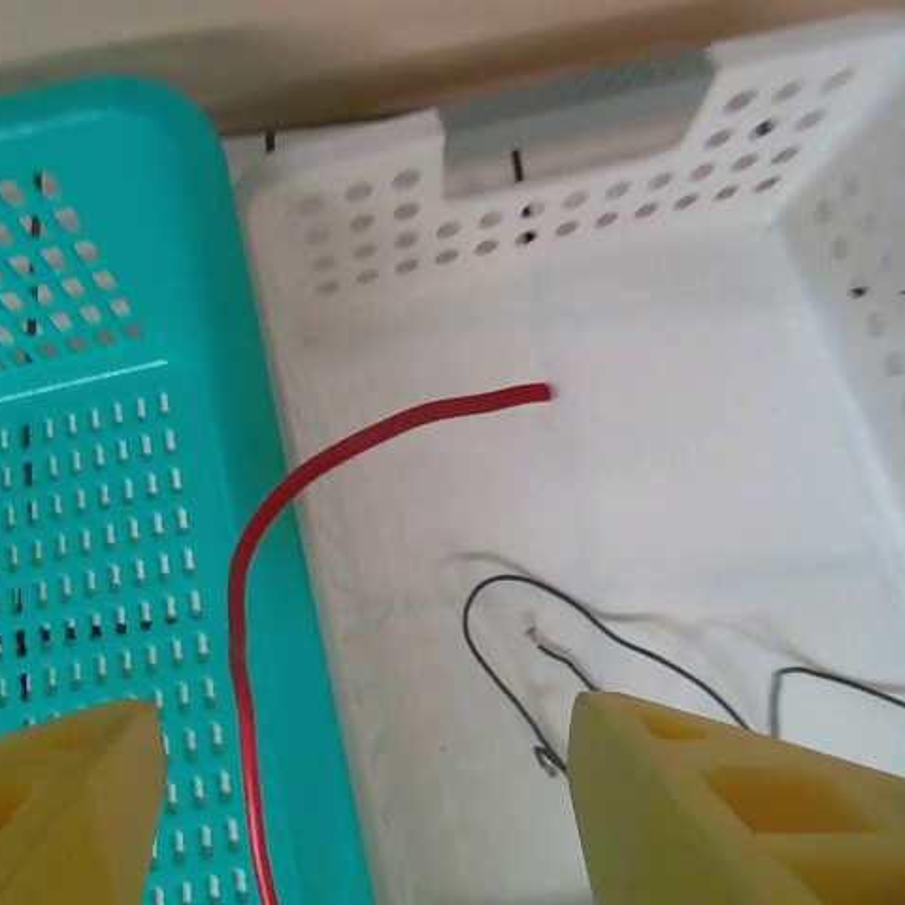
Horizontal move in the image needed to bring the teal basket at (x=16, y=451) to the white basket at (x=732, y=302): right.
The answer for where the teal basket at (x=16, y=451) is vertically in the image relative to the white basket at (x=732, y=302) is down.
